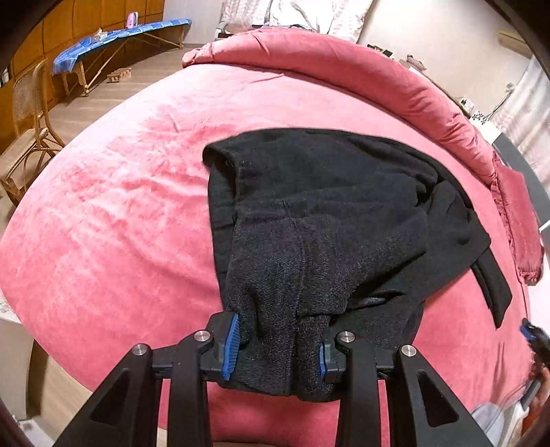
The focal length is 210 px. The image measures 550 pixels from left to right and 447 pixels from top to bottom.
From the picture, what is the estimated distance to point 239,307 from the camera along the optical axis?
0.107m

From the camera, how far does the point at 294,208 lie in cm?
20.2

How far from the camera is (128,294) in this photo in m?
0.157

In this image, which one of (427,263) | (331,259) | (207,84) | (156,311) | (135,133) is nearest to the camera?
(331,259)

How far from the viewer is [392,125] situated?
0.469 metres

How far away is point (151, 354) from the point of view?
0.210ft

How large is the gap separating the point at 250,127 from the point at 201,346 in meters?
0.320

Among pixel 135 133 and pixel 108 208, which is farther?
pixel 135 133

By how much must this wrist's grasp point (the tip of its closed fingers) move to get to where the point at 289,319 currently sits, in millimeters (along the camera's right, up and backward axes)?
(9, -4, 32)

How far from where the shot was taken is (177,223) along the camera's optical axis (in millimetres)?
201

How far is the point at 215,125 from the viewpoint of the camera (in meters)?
0.290

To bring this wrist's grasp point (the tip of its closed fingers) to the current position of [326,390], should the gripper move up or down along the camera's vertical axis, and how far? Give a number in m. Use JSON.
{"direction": "down", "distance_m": 0.025}

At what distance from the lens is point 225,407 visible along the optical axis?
0.133 meters

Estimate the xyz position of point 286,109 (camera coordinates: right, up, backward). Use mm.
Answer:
(29, 254, -360)

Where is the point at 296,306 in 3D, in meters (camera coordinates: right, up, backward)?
(0.012, -0.033, -0.102)

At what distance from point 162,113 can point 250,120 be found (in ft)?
0.528

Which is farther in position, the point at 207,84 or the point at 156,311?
the point at 207,84

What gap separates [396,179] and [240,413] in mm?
329

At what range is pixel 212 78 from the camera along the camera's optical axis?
388 millimetres

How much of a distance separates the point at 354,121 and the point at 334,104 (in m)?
0.074

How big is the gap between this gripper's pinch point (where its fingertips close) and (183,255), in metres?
0.102

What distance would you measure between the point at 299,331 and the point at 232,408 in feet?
0.374

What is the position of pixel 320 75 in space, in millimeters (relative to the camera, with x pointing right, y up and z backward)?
(142, 479, -472)

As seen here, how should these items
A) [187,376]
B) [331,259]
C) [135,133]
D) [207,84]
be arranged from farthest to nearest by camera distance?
[207,84]
[135,133]
[331,259]
[187,376]

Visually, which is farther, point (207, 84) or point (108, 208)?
point (207, 84)

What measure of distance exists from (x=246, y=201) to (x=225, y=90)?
326 millimetres

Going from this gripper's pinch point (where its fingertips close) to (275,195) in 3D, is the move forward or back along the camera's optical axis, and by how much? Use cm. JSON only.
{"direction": "forward", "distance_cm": 8.3}
